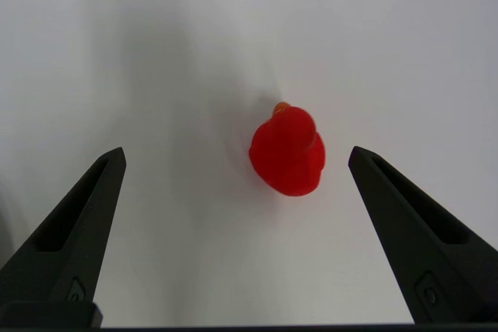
> How wide must the gripper open to fit around the small red duck?
I'd put it at 4.7 cm.
> The small red duck — depth?
Its depth is about 16.3 cm.
